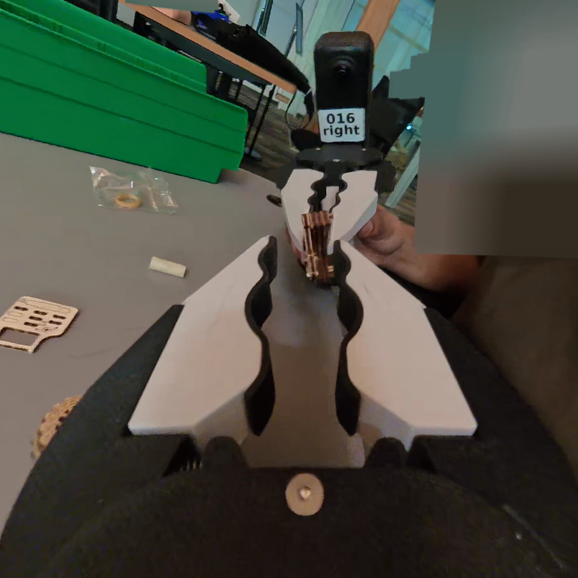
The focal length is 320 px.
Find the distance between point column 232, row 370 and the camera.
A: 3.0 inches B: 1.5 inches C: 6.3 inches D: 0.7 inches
A
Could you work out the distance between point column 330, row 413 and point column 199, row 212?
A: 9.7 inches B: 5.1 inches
A
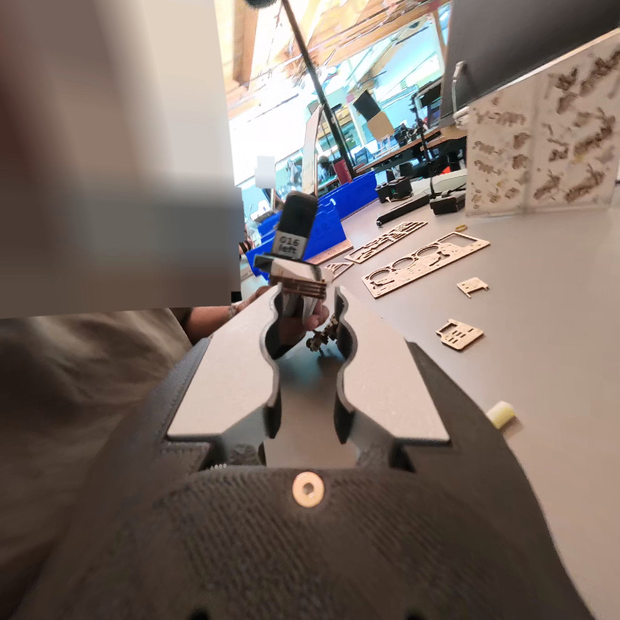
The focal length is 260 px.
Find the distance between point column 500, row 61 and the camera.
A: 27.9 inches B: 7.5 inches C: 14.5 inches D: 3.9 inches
C
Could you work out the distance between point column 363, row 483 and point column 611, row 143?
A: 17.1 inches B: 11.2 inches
A
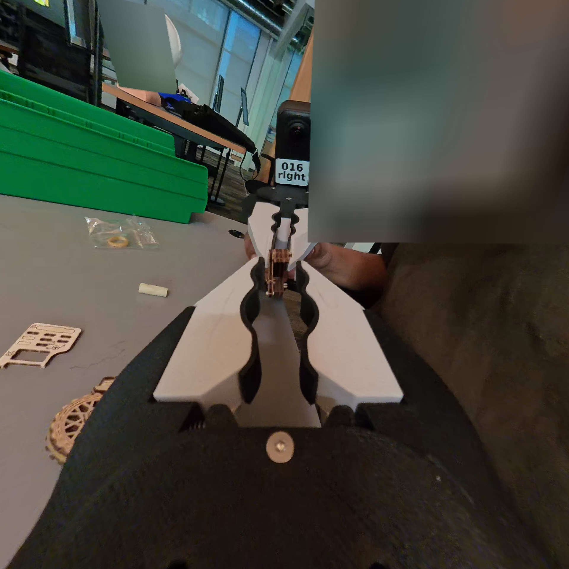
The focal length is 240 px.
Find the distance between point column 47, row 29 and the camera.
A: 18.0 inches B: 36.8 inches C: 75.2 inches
C
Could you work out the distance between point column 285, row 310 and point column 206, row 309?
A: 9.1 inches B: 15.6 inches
A
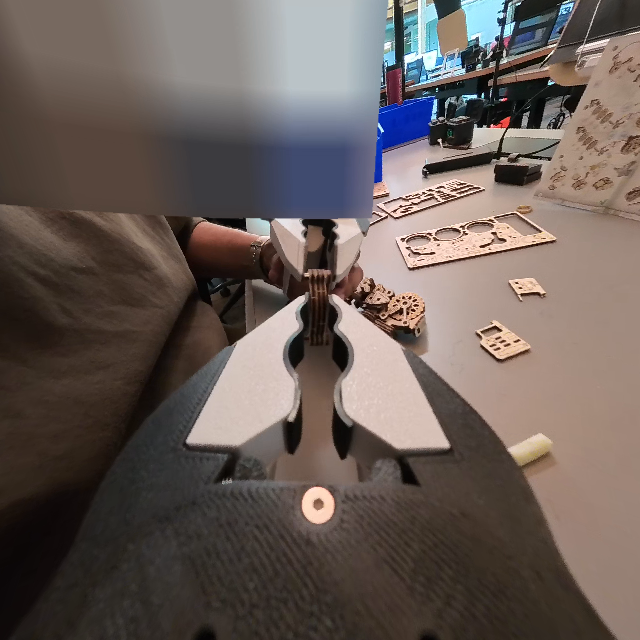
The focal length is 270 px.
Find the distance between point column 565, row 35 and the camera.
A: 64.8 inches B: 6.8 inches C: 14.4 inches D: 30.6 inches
C
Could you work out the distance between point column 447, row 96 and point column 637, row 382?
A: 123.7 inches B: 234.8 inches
A
